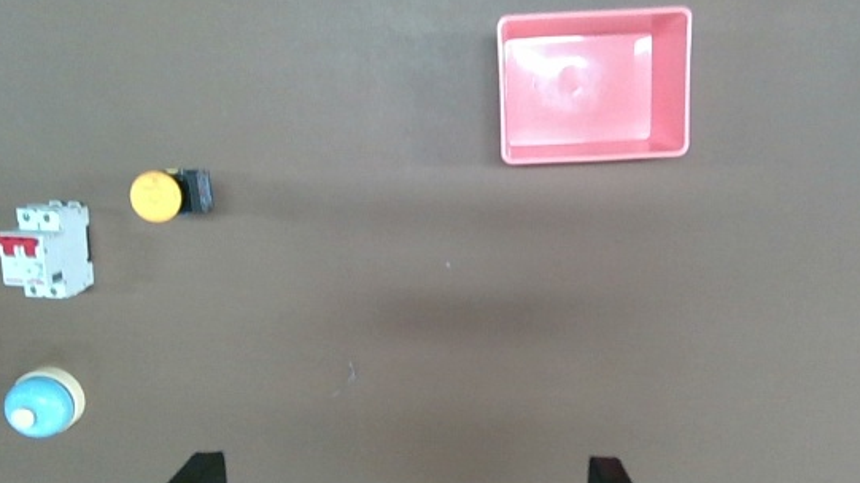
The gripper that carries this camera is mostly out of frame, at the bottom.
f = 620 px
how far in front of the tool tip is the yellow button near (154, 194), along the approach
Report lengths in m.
0.325 m
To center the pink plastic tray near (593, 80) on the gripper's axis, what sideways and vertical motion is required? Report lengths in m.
right: 0.134 m; up: 0.161 m
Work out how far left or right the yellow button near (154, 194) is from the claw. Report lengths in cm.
left: 21.9 cm
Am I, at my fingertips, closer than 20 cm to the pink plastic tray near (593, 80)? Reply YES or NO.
NO
